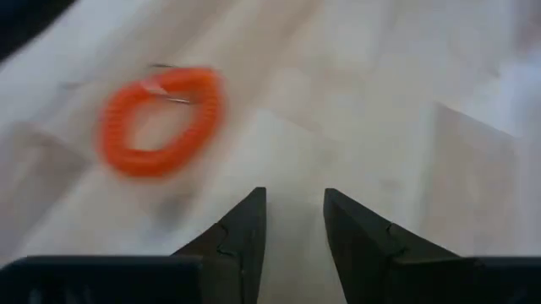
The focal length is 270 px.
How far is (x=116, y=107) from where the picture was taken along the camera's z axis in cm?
11.9

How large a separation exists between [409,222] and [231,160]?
0.08 meters

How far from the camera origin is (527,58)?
0.20 meters

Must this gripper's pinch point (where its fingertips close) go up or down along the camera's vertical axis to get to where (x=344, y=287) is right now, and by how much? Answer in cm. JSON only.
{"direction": "down", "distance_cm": 2.3}

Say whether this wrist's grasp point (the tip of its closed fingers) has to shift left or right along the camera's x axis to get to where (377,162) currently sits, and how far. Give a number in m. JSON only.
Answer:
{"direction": "right", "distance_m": 0.041}

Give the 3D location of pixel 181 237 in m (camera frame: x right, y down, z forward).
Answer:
(-0.034, 0.031, 0.102)

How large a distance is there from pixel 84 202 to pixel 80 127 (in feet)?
0.11

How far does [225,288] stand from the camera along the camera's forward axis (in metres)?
0.05

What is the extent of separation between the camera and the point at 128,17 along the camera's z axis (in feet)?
0.49

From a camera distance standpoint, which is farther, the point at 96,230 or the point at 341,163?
the point at 341,163

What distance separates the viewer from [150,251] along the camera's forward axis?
9.8cm

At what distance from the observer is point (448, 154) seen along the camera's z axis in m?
0.14

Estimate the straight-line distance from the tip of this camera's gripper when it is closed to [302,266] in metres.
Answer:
0.02

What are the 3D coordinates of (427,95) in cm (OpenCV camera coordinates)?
(9.2, -3.5, 16.1)

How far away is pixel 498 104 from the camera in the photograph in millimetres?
168

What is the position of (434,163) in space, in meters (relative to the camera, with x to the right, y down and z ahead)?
(0.083, 0.004, 0.138)

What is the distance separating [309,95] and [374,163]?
48 millimetres

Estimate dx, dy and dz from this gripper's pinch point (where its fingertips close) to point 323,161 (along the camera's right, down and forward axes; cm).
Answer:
(1.4, -1.6, 1.8)

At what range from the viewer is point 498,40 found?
0.20 m

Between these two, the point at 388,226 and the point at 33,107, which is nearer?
the point at 388,226

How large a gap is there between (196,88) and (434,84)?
141 millimetres

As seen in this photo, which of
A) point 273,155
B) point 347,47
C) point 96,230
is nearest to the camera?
point 96,230

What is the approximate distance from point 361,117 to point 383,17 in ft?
0.31

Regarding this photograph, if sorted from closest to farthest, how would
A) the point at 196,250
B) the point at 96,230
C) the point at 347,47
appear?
the point at 196,250 < the point at 96,230 < the point at 347,47

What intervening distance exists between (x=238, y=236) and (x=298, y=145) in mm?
70

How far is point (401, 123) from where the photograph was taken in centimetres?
14.7
